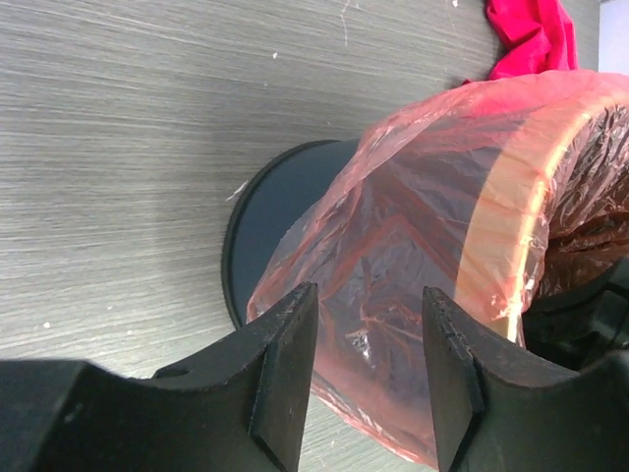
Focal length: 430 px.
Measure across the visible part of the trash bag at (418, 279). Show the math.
Actual size ≈ 21.9 cm
Opposite edges: (314, 392), (608, 74)
Apparent size = √((608 − 314)² + (392 − 74)²) = 433 px
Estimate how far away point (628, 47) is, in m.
0.743
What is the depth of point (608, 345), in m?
0.193
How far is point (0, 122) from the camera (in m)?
0.258
